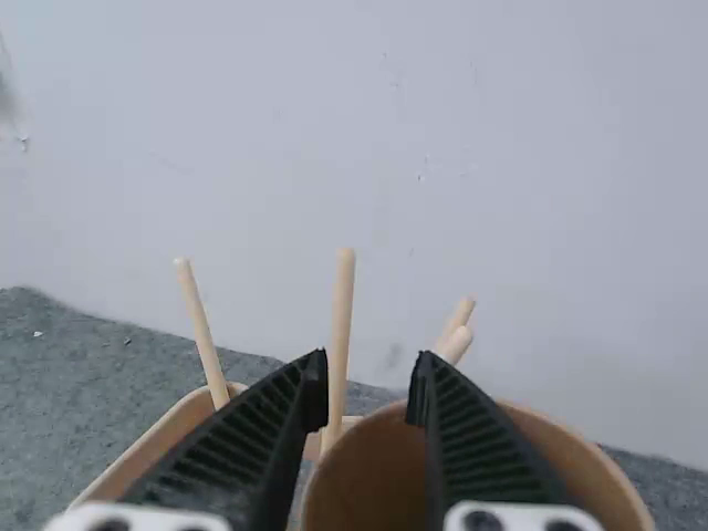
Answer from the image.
distance camera the spot at (184, 358)
Answer in a sentence. It's 442 mm away.
Find the depth of the spot at (229, 160). Tell me briefly. 357 mm, roughly.
how far away is the spot at (415, 113) from the camera in this shot
Tell me briefly. Around 291 mm.
Camera-to-spot at (70, 48) range? Tell me briefly. Close to 355 mm.
